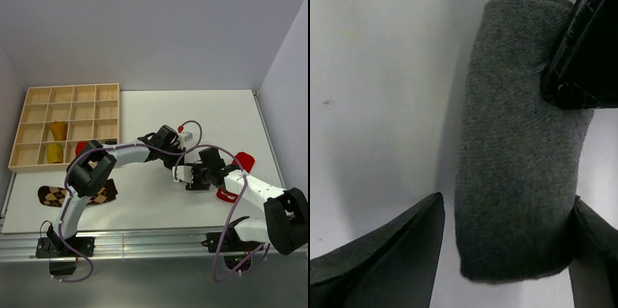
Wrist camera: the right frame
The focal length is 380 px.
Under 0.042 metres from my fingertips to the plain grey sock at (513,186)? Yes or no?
yes
